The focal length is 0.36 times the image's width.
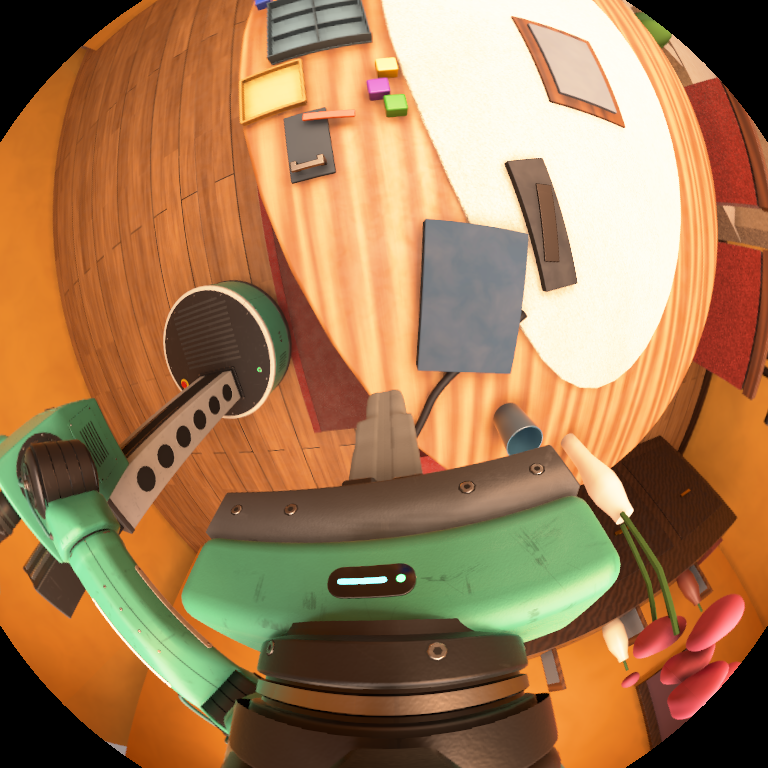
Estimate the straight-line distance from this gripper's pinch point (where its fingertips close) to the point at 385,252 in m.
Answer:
0.30

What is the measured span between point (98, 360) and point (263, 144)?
215.0cm

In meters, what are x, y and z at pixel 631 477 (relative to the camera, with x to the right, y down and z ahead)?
(1.703, 0.643, 1.253)

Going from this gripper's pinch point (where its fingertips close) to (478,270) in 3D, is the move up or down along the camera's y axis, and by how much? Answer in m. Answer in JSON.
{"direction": "up", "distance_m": 0.177}

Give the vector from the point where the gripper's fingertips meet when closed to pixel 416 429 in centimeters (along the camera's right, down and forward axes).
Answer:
(5.7, 7.0, 32.6)

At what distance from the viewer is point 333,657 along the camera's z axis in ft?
0.09

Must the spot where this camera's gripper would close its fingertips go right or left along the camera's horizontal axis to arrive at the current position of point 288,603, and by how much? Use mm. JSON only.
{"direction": "left", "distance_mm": 23}

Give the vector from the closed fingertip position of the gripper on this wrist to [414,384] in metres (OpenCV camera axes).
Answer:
(0.050, -0.012, 0.301)

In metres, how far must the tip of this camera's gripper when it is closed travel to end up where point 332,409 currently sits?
1.19

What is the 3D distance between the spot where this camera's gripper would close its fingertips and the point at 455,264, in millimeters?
281

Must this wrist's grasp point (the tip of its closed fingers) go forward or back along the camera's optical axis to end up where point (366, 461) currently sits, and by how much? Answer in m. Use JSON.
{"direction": "back", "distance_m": 0.060}

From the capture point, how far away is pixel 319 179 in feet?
1.06

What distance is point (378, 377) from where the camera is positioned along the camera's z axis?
1.509ft

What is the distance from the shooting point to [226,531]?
2.54 inches

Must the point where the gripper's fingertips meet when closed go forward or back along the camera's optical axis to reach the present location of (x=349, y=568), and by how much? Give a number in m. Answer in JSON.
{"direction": "back", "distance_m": 0.114}

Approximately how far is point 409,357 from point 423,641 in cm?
42.5

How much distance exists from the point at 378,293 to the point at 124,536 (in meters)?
2.94

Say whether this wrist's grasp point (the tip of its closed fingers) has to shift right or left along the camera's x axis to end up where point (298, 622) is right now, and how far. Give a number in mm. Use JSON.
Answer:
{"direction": "left", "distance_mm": 19}

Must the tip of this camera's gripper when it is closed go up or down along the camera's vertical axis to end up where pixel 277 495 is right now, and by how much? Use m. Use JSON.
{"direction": "down", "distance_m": 0.022}

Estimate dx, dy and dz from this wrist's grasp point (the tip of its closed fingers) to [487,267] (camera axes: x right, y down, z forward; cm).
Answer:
(14.8, -18.2, 18.9)
